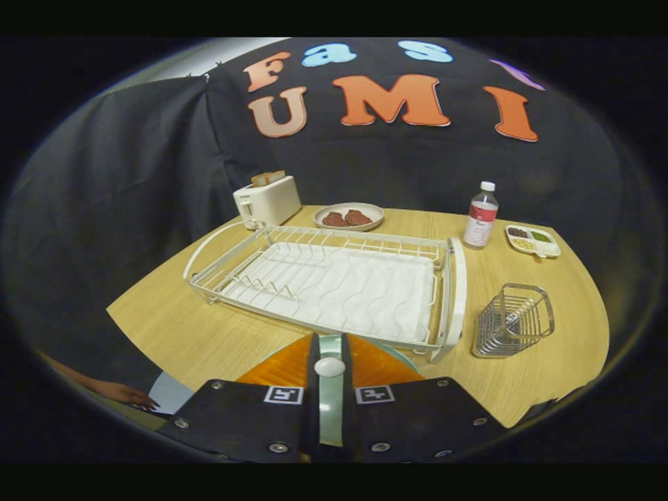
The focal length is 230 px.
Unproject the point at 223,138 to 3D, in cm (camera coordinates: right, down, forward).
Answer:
(-52.6, -63.5, 88.3)

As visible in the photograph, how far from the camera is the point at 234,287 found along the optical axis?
1.473 feet

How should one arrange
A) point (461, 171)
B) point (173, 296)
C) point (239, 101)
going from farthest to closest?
point (239, 101)
point (461, 171)
point (173, 296)

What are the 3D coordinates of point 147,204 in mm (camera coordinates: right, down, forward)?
(-887, -269, 798)

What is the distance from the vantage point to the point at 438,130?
1.738ft

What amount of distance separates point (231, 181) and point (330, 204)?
1.840 ft

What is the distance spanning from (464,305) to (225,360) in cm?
33.0

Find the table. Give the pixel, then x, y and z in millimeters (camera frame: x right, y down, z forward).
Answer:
(199, 334), at (-242, 172, 332)

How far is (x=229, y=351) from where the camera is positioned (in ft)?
0.97

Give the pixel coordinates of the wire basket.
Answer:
[513,320]

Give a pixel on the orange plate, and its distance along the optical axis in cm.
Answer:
(282, 367), 9.5 cm

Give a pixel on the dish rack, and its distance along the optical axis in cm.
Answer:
(324, 282), 43.6 cm

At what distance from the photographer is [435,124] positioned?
521mm

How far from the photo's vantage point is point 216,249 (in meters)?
0.63

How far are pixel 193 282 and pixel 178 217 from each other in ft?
2.79

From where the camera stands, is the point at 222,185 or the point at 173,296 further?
the point at 222,185

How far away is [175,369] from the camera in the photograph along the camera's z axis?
0.25 metres

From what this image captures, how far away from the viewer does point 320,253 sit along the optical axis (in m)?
0.52

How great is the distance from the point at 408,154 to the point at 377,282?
479mm

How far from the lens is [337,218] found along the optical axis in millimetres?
661

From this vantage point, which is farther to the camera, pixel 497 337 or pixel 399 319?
pixel 399 319
